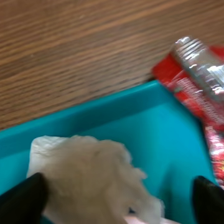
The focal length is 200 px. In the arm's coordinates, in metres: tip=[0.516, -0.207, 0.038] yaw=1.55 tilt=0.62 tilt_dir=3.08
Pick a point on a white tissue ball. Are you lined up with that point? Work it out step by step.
White tissue ball: at (85, 177)
Where the gripper would land if lowered vertically: (118, 184)
Error right in the picture ≈ -0.014 m
Error up in the picture ≈ 0.004 m
Picture right, in the arm's axes = (cos(yaw), sin(yaw)) = (cos(1.55), sin(1.55)) = (0.021, 1.000)
Picture up, in the arm's axes = (-sin(yaw), cos(yaw)) = (-1.000, 0.021)
Move = error right × picture right + error up × picture up = -0.014 × (0.021, 1.000) + 0.004 × (-1.000, 0.021) = (-0.004, -0.014) m
Target = tip + move = (0.516, -0.207) + (-0.004, -0.014) = (0.512, -0.221) m
Length of the move = √((-0.004)² + (-0.014)²) = 0.015 m
Lined up (within 0.02 m)? 0.015 < 0.02, so yes
